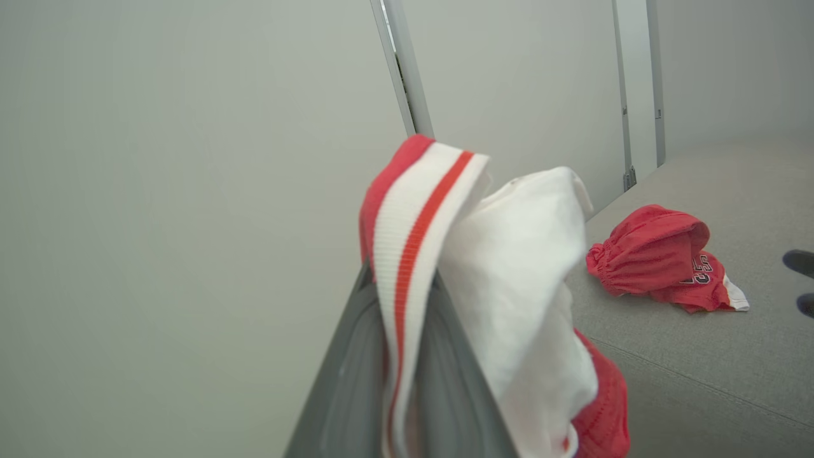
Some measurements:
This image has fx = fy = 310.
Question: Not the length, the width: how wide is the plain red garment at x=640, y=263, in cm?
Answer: 15.3 centimeters.

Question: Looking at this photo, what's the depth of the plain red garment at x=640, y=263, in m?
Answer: 0.434 meters.

